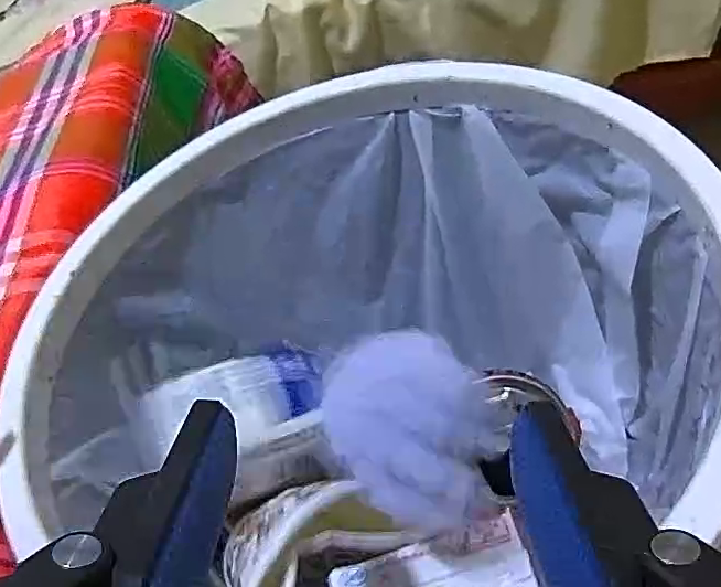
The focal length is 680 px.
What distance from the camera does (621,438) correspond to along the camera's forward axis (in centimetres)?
21.6

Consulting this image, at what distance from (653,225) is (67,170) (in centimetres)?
21.0

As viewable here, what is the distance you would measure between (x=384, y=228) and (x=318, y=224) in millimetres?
22

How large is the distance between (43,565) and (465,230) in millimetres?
180

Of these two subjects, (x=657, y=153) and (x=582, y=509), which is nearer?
(x=582, y=509)

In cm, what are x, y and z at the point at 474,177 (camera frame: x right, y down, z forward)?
(3.7, -3.7, 21.6)

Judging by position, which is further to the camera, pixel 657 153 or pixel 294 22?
pixel 294 22

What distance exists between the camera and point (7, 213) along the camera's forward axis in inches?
9.29

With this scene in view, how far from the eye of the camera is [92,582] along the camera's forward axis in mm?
71

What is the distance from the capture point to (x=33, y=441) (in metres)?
0.153

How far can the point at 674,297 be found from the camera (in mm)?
174

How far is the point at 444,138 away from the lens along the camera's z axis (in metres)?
0.214

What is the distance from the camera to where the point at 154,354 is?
211mm

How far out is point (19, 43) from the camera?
1.920ft

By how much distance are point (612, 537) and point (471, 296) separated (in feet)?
0.528

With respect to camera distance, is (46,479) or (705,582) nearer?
(705,582)

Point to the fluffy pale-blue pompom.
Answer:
(408, 429)

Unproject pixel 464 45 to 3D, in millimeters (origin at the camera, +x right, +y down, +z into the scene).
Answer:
(73, -174, 454)
